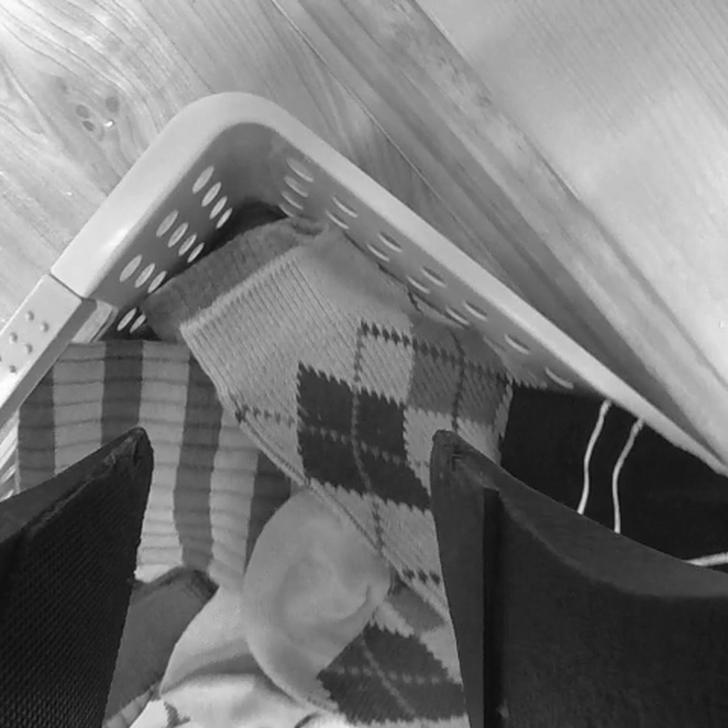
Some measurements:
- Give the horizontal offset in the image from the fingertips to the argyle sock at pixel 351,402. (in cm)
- 1.5 cm right, roughly.
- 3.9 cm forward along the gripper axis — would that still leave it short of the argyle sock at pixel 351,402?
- no
